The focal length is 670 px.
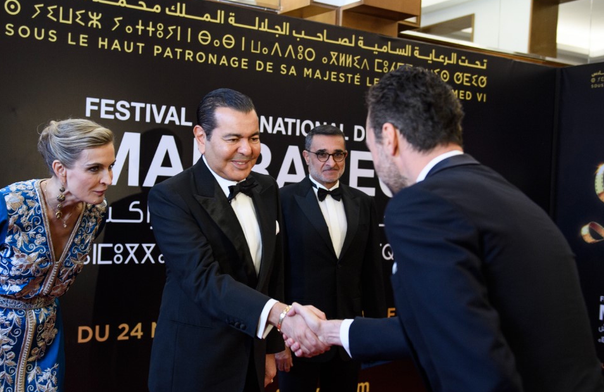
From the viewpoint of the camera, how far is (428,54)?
5011 mm

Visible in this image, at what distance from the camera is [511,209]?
1.56 meters

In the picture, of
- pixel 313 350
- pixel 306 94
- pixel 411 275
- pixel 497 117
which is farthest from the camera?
pixel 497 117

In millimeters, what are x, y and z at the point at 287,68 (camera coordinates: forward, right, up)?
(4368, -93, 825)

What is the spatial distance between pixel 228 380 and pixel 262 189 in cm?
78

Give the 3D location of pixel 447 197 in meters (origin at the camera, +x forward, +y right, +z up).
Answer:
(1.49, 0.32, 0.00)

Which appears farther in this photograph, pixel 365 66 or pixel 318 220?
pixel 365 66

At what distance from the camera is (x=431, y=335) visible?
146 centimetres

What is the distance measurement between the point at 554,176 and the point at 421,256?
4569 mm

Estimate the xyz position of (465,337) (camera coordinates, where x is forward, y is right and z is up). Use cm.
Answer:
(140, 34, -29)

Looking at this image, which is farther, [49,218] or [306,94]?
[306,94]

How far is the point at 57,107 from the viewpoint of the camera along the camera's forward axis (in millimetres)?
3530

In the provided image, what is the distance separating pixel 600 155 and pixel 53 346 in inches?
170

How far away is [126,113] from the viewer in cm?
373

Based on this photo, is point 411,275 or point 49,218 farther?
point 49,218

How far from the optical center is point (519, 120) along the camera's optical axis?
5.47 metres

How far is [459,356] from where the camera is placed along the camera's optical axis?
141 cm

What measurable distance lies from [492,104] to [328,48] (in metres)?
1.57

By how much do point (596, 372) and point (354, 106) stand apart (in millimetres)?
3236

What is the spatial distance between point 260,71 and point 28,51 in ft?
4.59

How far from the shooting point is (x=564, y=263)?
1.58 metres

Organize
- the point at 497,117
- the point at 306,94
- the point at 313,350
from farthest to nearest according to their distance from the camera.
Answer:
1. the point at 497,117
2. the point at 306,94
3. the point at 313,350

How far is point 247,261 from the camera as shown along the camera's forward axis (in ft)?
8.54
